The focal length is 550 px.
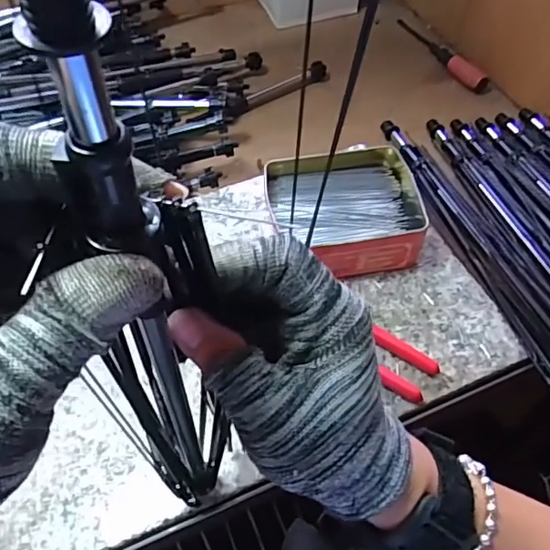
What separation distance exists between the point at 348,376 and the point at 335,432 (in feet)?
0.069

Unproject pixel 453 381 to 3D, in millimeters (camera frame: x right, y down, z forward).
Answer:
(132, 79, 403)

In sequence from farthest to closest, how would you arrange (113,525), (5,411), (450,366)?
(450,366), (113,525), (5,411)

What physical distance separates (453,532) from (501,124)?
1.568 feet

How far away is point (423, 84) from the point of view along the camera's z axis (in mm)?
639

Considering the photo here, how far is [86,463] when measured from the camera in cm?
36.9

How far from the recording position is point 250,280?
195mm

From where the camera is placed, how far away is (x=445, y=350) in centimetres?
41.7

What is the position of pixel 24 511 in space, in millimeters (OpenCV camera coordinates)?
(-161, 152, 352)

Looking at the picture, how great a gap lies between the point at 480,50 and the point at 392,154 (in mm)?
280

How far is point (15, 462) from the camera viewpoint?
5.37 inches

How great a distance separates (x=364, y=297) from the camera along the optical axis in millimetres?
445

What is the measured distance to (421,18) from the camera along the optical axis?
71.8cm

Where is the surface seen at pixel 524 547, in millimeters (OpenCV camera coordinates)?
(117, 128, 256)

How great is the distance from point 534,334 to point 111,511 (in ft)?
1.073

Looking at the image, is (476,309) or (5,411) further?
(476,309)

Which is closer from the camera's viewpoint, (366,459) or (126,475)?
(366,459)

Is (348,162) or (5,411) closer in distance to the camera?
(5,411)

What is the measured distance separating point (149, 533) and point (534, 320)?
31.4 cm

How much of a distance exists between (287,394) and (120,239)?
9.0 centimetres

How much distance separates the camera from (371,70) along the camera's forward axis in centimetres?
65.5

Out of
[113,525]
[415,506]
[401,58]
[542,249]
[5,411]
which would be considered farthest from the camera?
[401,58]

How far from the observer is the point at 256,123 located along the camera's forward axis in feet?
1.959
